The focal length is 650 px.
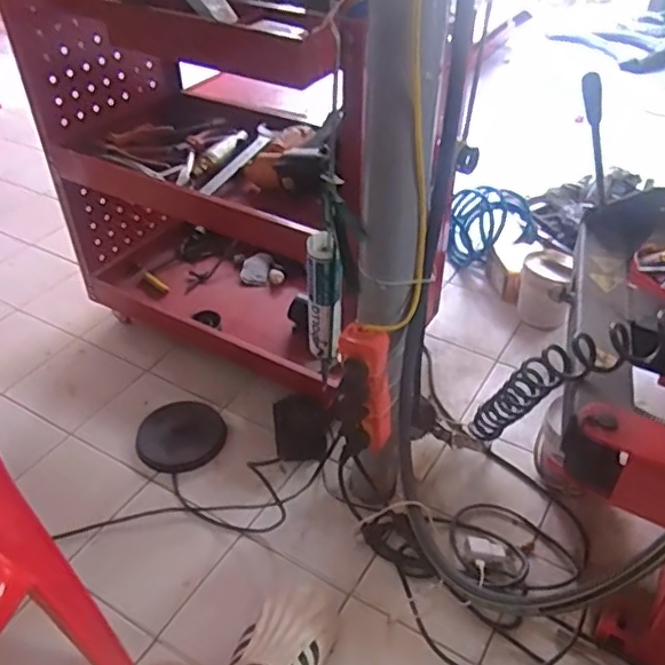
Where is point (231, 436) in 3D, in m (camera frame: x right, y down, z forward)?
(-0.189, 0.196, 1.217)

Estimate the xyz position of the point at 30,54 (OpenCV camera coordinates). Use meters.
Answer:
(-0.563, -0.518, 1.221)

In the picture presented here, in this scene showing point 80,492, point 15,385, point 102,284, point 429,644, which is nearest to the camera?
point 429,644

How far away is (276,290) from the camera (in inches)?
59.41

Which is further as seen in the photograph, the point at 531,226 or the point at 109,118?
the point at 531,226

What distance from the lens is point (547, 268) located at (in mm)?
1496

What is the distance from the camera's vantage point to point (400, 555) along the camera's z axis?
1025mm

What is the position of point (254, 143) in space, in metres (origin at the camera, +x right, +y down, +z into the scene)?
(-0.162, -0.392, 1.357)

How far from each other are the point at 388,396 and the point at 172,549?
447 mm

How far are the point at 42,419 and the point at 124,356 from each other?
220mm

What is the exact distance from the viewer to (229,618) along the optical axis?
3.153ft

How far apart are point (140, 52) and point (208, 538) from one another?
41.53 inches

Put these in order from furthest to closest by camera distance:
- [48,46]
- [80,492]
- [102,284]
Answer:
1. [102,284]
2. [48,46]
3. [80,492]

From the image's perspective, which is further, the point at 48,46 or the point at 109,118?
the point at 109,118

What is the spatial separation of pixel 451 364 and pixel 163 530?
2.275 feet

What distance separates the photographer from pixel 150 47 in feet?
4.782

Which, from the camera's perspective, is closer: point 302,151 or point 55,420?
point 302,151

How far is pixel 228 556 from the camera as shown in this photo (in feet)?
3.401

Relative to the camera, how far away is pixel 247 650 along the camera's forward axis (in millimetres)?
827

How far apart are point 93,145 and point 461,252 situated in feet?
3.101

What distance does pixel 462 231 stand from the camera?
1.763 metres

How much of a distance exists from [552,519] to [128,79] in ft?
4.092

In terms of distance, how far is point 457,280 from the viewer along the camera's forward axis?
1718 mm
